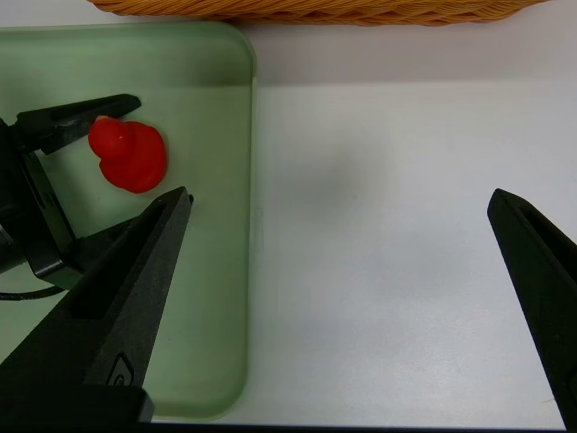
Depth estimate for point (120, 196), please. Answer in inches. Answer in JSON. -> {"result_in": 11.2}
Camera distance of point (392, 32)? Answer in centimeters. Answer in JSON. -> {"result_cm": 27.0}
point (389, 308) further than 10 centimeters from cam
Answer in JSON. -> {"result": true}
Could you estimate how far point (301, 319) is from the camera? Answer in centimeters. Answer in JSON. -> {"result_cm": 26.4}
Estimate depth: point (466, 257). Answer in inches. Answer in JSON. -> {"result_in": 10.0}
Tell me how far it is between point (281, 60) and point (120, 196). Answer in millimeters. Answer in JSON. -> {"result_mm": 151}
